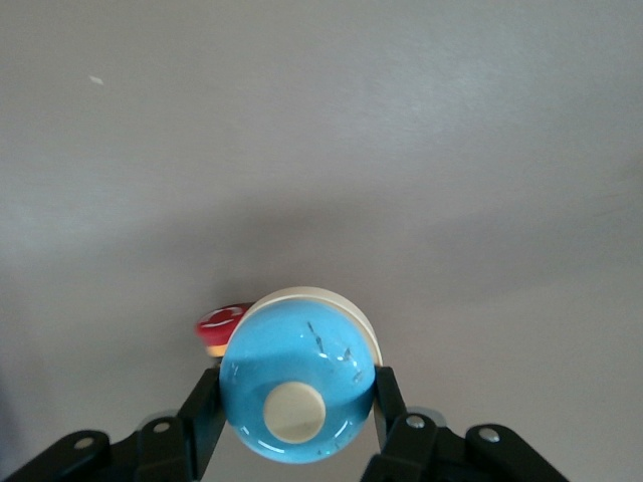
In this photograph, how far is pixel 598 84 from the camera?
0.250m

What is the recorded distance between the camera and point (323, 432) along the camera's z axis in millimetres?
127

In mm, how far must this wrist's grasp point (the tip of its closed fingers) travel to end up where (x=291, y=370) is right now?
41

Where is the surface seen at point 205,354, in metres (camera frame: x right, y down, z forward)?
(-0.092, 0.088, 0.303)

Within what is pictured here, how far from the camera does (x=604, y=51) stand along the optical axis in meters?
0.246

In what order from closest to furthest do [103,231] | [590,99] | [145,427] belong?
[145,427], [590,99], [103,231]

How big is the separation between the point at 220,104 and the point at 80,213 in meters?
0.132

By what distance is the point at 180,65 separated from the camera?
259 mm

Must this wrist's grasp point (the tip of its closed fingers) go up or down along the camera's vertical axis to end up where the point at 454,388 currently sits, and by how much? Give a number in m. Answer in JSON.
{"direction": "down", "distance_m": 0.053}

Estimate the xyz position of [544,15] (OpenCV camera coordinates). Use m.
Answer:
(0.139, -0.143, 0.243)

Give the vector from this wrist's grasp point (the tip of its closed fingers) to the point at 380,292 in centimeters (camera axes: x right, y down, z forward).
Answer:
(5.2, -2.3, 12.1)

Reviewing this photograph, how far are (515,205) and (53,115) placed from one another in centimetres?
32.9

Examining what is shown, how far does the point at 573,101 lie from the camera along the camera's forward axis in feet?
0.829

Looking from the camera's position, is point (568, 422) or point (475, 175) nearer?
point (475, 175)

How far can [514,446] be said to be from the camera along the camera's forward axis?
0.326 feet

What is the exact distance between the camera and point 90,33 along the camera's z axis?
0.257m

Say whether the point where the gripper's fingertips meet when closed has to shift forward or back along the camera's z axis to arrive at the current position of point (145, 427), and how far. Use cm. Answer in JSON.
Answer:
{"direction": "back", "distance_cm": 5.1}

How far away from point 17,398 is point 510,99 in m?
0.443

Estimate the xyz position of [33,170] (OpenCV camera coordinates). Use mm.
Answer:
(-210, -53, 279)

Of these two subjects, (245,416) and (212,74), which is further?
(212,74)

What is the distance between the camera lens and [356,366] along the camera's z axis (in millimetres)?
131

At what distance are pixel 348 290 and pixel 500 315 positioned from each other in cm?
11.4

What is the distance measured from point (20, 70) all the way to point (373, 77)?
0.241 meters

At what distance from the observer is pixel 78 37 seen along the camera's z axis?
0.258 metres

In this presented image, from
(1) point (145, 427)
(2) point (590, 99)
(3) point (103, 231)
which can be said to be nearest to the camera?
(1) point (145, 427)

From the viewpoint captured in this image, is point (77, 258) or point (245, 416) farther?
point (77, 258)

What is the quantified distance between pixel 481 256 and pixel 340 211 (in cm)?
10.6
